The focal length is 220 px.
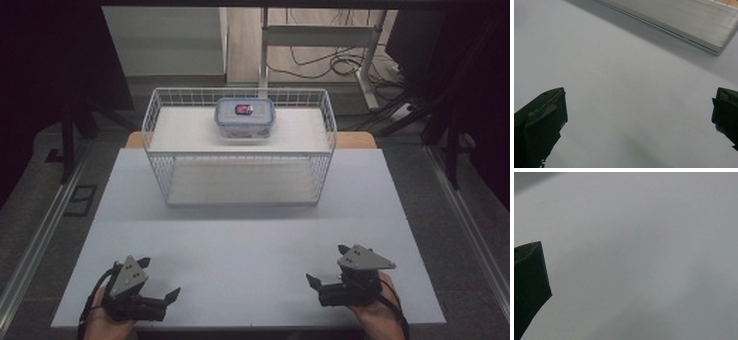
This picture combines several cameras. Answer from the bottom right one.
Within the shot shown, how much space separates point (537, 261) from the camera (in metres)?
0.088

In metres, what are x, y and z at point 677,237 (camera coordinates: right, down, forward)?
(0.040, -0.014, 0.172)

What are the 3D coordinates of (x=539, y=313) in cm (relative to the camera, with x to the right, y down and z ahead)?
(-5.5, 3.7, 14.6)

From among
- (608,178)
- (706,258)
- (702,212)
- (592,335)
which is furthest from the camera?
(608,178)

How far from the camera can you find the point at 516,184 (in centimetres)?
22.0

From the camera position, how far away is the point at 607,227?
0.599 ft

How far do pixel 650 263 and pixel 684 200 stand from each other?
7.2 cm

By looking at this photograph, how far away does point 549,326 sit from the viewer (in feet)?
0.461

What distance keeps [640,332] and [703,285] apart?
0.052 m

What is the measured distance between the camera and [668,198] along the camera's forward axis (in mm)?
197

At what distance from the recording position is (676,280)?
0.497 ft

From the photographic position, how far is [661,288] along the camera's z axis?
0.488 ft

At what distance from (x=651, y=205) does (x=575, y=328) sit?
11.6 cm

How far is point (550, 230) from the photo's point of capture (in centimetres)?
18.5

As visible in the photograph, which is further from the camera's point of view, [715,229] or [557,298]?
[715,229]

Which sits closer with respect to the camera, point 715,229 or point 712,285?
point 712,285

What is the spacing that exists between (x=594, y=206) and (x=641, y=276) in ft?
0.264

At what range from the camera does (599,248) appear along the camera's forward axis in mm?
171

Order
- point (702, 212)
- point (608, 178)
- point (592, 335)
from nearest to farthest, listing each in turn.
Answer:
point (592, 335)
point (702, 212)
point (608, 178)

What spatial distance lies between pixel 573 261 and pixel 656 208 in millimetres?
82

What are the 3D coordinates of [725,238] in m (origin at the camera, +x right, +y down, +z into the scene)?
(0.076, -0.014, 0.168)

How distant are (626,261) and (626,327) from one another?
48 mm
